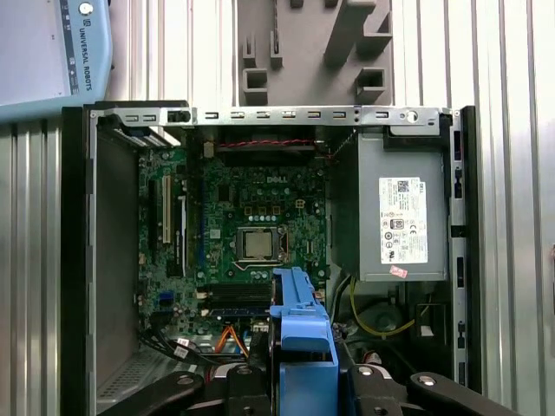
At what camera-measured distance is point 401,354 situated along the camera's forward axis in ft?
1.369

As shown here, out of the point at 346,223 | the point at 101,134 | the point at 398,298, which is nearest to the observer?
the point at 101,134

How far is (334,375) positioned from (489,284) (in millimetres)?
439

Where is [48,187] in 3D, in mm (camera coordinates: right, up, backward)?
(-311, 33, -460)

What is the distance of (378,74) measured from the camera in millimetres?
432

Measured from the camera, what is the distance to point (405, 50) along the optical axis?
473 millimetres

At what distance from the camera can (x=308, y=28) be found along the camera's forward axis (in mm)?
461

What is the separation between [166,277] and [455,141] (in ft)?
1.193

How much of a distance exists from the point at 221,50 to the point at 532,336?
1.892ft

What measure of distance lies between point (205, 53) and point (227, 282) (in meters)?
0.310

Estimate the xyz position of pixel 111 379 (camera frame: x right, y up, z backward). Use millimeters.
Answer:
(-175, -176, -358)

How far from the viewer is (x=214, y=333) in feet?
1.441

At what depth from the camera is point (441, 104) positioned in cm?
47.1

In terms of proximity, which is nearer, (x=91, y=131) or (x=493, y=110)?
(x=91, y=131)

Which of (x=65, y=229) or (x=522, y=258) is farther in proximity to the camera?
(x=522, y=258)

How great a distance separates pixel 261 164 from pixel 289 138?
3.11 inches

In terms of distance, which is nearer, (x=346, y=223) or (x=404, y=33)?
(x=346, y=223)

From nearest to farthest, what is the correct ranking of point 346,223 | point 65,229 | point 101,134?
point 65,229, point 101,134, point 346,223

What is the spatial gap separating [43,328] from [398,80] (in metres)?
0.591

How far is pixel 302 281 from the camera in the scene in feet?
0.669

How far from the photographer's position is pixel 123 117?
290mm

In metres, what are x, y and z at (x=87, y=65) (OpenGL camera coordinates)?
(-0.238, 0.183, -0.424)

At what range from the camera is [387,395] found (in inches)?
3.80
